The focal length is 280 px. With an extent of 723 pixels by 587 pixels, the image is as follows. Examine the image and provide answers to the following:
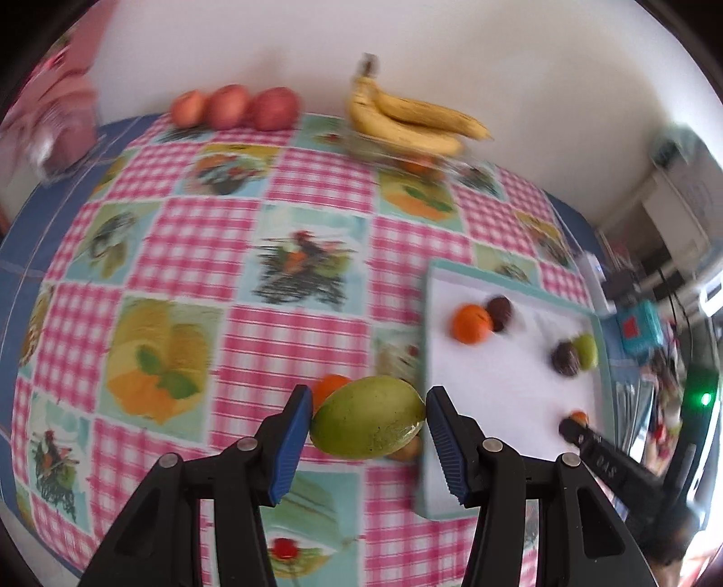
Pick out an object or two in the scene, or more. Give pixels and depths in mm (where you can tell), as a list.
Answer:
- pink gift bag [54, 113]
- white tray [506, 384]: 245 mm
- green mango [368, 418]: 98 mm

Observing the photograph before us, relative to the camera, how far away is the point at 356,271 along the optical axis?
0.843 feet

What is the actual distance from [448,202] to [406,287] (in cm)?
15.6

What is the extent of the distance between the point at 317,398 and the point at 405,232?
0.196 m

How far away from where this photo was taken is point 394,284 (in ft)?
0.859

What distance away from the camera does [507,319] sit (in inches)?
9.41

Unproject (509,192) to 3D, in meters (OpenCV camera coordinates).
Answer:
(0.254, -0.222, 0.407)

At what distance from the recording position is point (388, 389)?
10.6 centimetres

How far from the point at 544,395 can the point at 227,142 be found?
50.9cm

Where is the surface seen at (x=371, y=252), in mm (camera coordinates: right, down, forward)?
(5, -65, 269)

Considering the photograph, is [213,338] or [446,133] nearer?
[213,338]

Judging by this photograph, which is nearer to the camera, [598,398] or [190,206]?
[190,206]

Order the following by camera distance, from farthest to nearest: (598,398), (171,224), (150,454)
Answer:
(598,398)
(171,224)
(150,454)

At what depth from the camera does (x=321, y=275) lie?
0.246m

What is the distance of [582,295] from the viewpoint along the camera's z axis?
0.339m

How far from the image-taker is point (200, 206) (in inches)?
9.52

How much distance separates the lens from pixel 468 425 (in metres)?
0.081

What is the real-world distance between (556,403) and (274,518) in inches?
12.01
